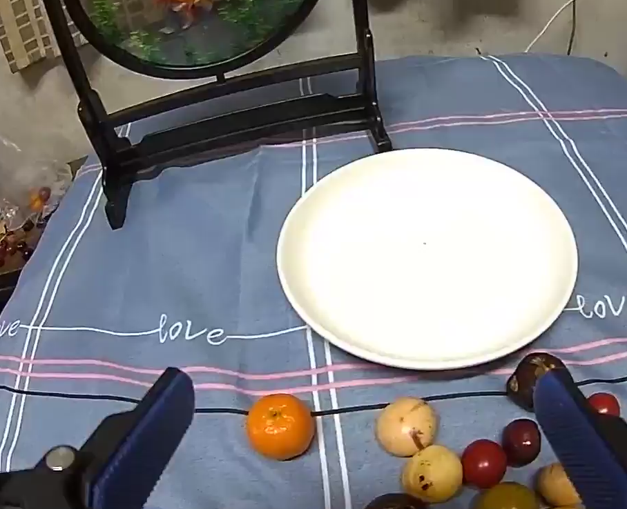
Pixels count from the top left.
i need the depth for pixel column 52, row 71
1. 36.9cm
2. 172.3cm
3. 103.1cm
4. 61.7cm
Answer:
3
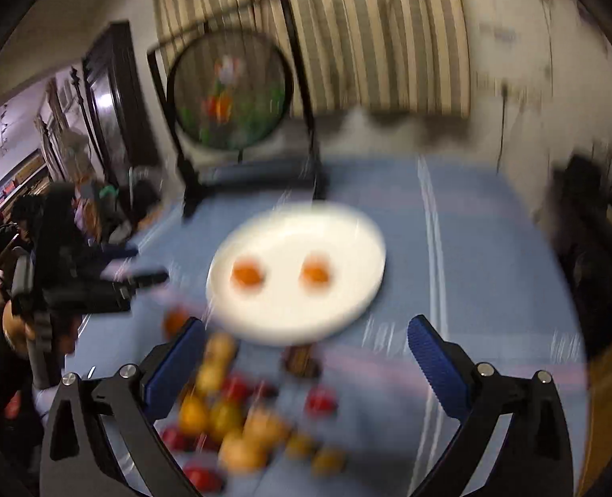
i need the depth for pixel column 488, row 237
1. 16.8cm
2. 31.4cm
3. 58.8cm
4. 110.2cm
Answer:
2
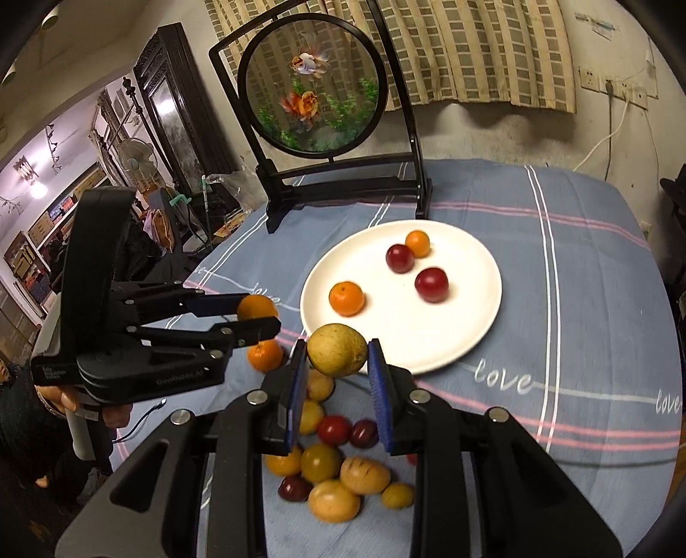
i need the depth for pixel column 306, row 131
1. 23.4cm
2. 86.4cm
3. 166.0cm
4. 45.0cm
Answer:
4
